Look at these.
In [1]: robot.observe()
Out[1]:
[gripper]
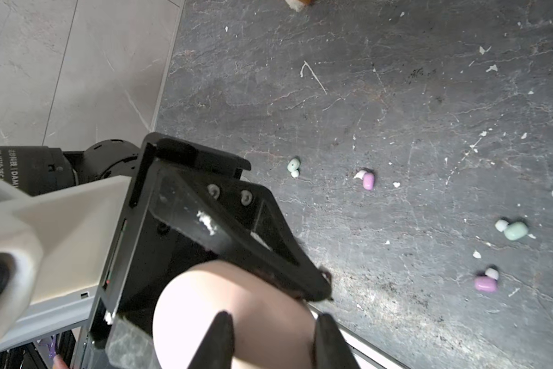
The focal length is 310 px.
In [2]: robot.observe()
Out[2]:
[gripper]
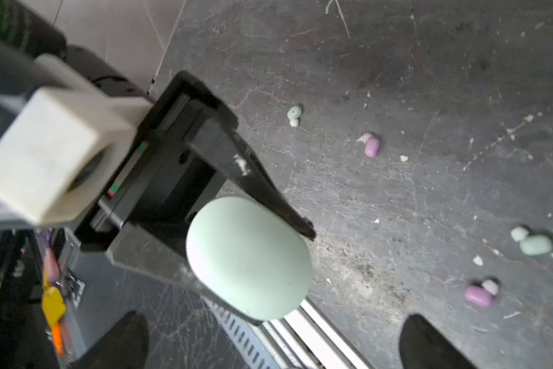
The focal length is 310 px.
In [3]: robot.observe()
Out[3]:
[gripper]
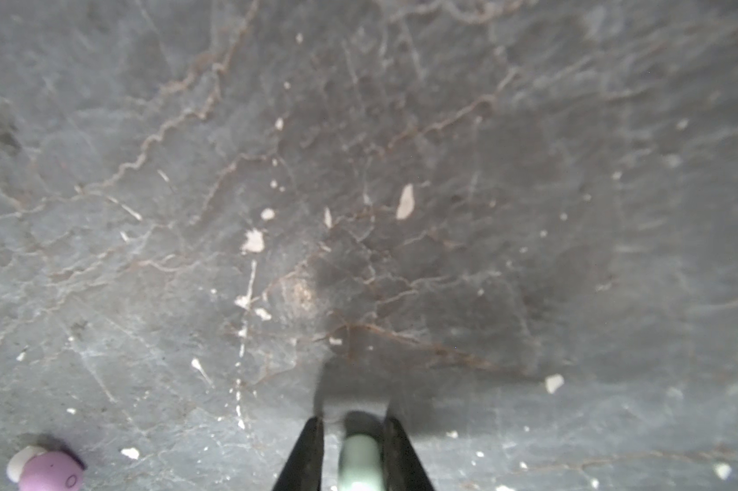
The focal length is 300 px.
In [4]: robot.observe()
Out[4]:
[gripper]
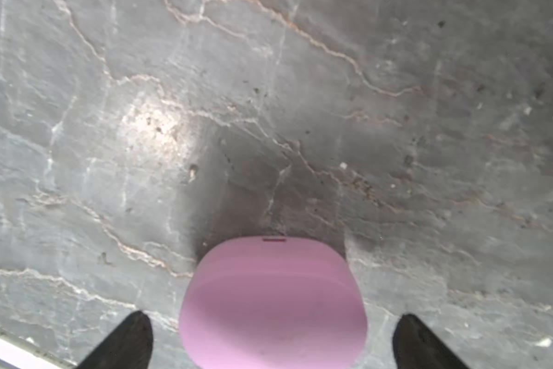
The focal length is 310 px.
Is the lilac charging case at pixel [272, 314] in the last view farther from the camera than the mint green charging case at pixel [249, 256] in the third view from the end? no
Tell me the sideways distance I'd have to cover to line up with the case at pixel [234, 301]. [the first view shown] left: 0.5 inches
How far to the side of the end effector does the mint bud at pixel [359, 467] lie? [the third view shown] right: 0.1 inches
